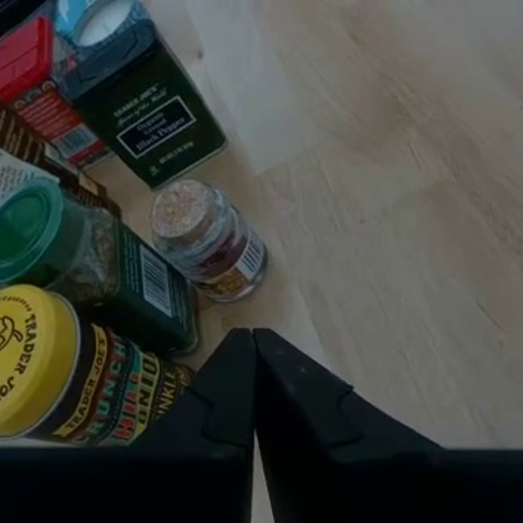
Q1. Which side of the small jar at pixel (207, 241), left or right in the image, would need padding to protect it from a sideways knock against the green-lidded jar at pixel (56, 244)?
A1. Left.

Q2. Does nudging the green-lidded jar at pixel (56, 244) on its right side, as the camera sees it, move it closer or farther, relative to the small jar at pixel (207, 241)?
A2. Farther.

